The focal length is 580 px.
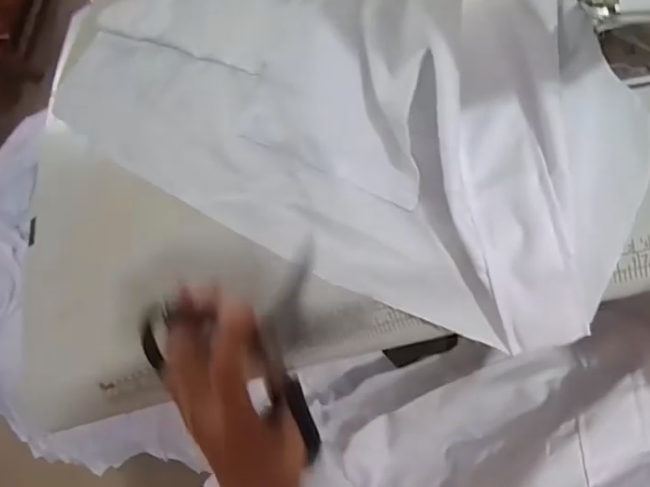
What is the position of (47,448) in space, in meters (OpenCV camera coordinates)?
(-0.633, 0.386, 1.113)

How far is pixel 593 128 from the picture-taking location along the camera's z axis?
0.319m

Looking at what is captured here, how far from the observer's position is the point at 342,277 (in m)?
0.375

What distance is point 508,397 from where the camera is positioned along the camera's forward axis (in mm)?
431

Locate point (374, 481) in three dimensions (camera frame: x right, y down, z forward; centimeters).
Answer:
(4.0, 21.5, 49.9)

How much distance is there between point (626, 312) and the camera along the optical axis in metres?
0.395

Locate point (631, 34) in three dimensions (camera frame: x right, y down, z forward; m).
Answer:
(0.185, -0.149, 0.328)

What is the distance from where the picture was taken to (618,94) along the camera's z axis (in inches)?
12.43

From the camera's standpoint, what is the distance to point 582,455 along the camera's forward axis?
345mm

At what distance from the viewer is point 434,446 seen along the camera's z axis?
0.476m

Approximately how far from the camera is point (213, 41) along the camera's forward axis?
505mm

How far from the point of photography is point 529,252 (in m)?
0.309
